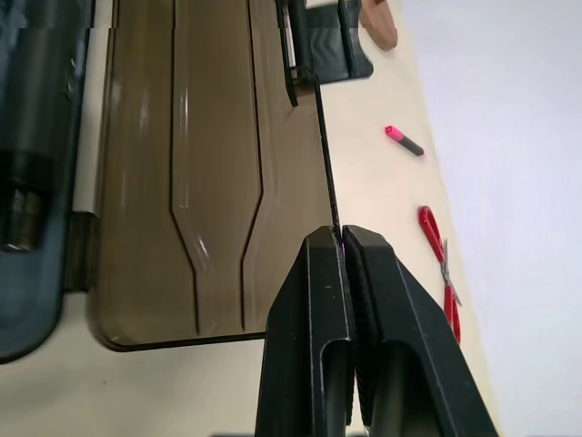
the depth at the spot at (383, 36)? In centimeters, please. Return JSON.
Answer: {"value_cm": 52.3}
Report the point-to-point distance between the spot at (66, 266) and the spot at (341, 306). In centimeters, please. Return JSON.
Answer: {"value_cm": 9.9}
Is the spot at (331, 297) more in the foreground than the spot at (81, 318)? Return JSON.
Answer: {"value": true}
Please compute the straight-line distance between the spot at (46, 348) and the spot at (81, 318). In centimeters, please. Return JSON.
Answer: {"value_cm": 1.3}
